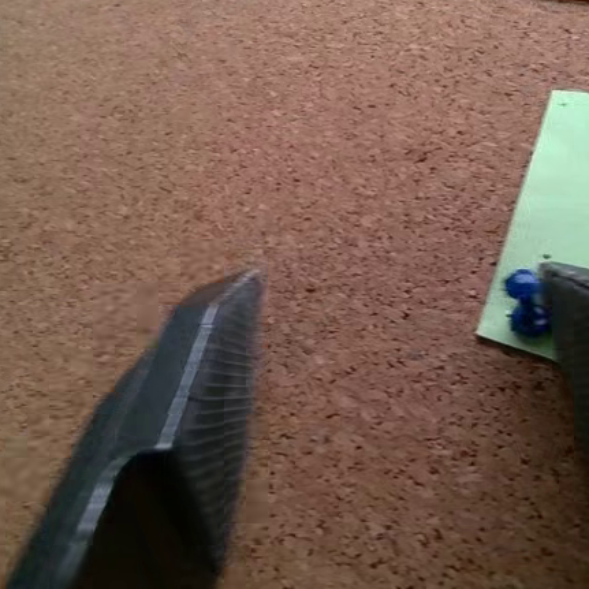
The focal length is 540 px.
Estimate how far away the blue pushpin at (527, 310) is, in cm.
10.0
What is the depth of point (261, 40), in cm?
17.1
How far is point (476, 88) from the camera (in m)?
0.144
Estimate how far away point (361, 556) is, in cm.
8.4
